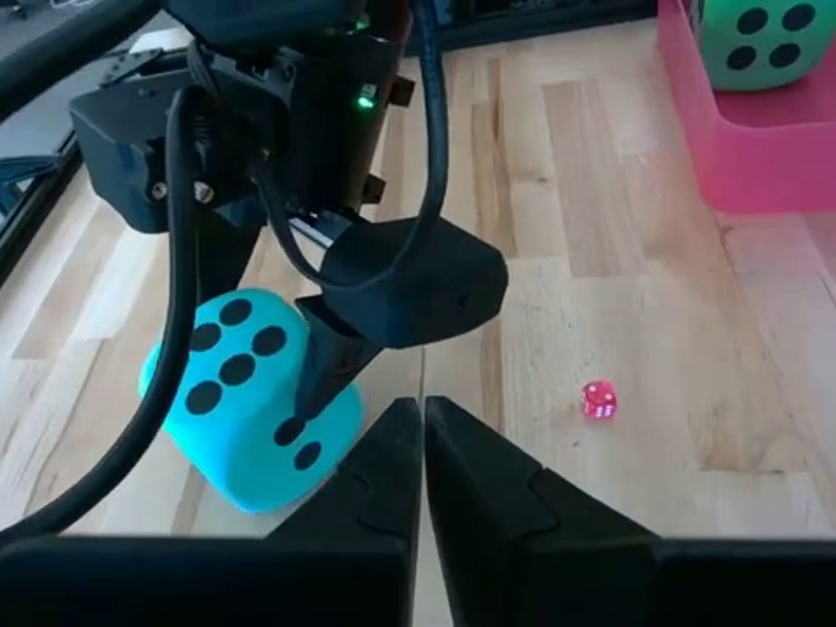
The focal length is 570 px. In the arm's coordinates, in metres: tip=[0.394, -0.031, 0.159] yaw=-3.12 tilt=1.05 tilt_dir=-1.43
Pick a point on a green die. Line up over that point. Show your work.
Green die: pixel (761, 37)
Spot straight below the gripper: (484, 616)
Error right in the image ~ 0.231 m
Error up in the image ~ 0.329 m
Image right, in the arm's axes = (cos(yaw), sin(yaw)) = (cos(-3.12), sin(-3.12)) = (-1.000, -0.022)
Image up, in the arm's axes = (-sin(yaw), cos(yaw)) = (0.022, -1.000)
Move = error right * image right + error up * image up = 0.231 * (-1.000, -0.022) + 0.329 * (0.022, -1.000) = (-0.224, -0.334) m
New position = tip + move = (0.394, -0.031) + (-0.224, -0.334) = (0.170, -0.365) m
Distance to move = sqrt((-0.224)**2 + (-0.334)**2) = 0.402 m
Lined up before the move (within 0.02 m)? 0.402 >= 0.02, so no
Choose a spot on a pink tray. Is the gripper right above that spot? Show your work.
Pink tray: pixel (805, 147)
Spot straight below the gripper: (484, 616)
Error right in the image ~ 0.198 m
Error up in the image ~ 0.203 m
Image right, in the arm's axes = (cos(yaw), sin(yaw)) = (cos(-3.12), sin(-3.12)) = (-1.000, -0.022)
Image up, in the arm's axes = (-sin(yaw), cos(yaw)) = (0.022, -1.000)
Move = error right * image right + error up * image up = 0.198 * (-1.000, -0.022) + 0.203 * (0.022, -1.000) = (-0.194, -0.207) m
New position = tip + move = (0.394, -0.031) + (-0.194, -0.207) = (0.200, -0.238) m
Distance to move = sqrt((-0.194)**2 + (-0.207)**2) = 0.284 m
Lined up (within 0.02 m)? 0.284 >= 0.02, so no
